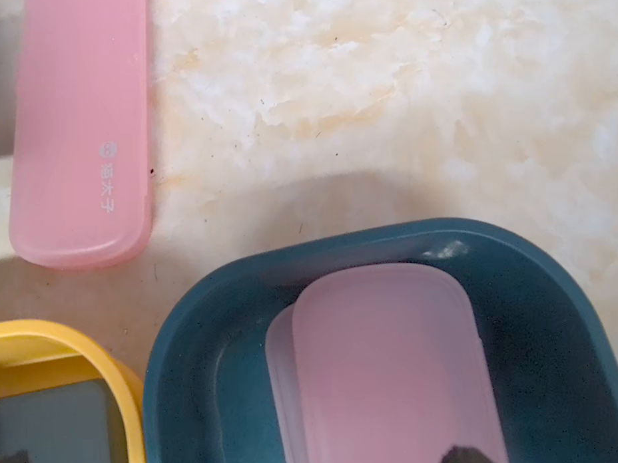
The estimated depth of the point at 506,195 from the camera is twenty-seven centimetres.
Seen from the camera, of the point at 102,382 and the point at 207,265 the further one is the point at 207,265.
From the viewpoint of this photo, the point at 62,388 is nineteen centimetres away.
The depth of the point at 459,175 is twenty-seven centimetres.
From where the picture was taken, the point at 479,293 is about twenty-two centimetres away.
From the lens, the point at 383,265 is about twenty centimetres away.
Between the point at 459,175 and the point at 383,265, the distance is nine centimetres.
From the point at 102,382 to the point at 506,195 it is twenty-three centimetres.
